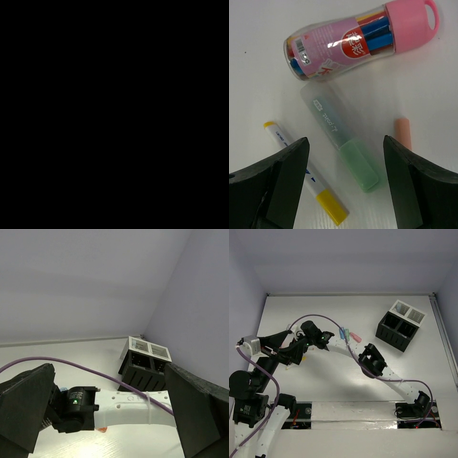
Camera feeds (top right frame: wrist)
From this vantage point, how far off is the short peach stub seen at (403, 132) in cm?
16.0
Check whether the short peach stub seen at (403, 132) lies right of the TCP. (yes/no)
Yes
I need to line up with the translucent green-capped tube seen at (339, 143). How far sideways in cm? Count left as positive.
+0.6
